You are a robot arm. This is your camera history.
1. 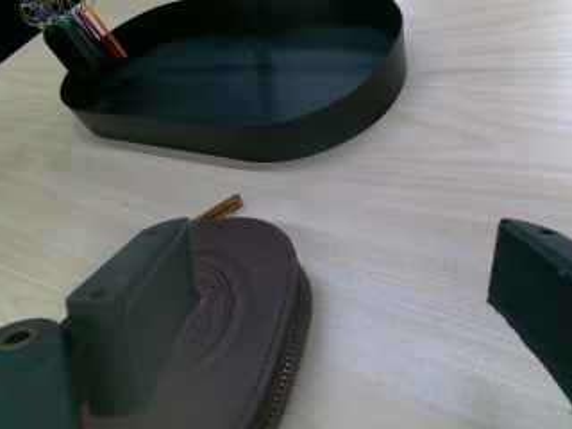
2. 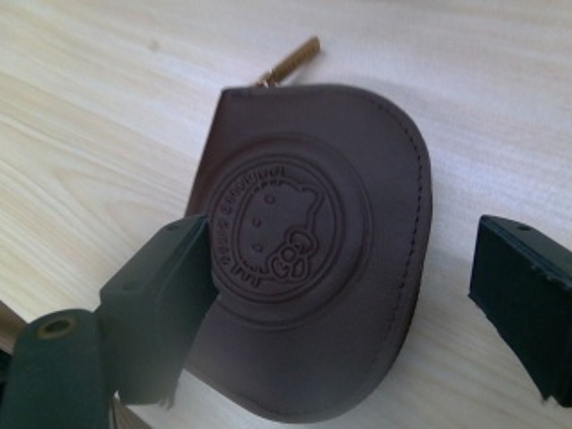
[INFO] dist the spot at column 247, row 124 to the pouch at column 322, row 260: 5.6cm
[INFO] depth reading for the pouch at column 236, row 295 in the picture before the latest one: 15.8cm
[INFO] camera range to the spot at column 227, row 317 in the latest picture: 12.9cm
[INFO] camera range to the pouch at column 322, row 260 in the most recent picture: 12.0cm
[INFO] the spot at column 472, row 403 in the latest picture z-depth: 12.3cm
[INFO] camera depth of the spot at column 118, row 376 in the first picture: 6.8cm
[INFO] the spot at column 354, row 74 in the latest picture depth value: 15.4cm
